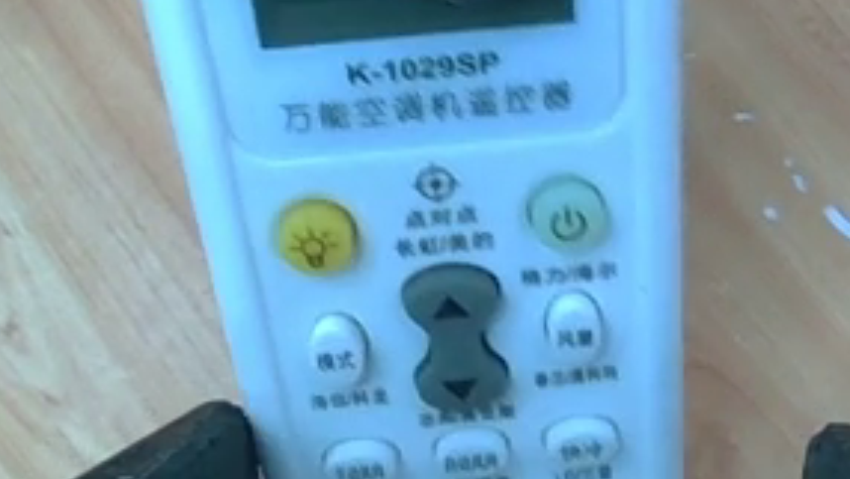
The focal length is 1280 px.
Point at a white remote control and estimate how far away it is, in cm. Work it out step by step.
Pixel: (426, 144)
Opposite edges: (178, 140), (677, 133)
Apparent size = sqrt((677 - 178)^2 + (140 - 133)^2) = 499 px
Physical size: about 4.8 cm
Depth = focal length * physical size / apparent size = 1280 * 4.8 / 499 = 12.3 cm
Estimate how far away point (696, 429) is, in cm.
23.1
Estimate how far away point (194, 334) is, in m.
0.231
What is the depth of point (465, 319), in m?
0.132
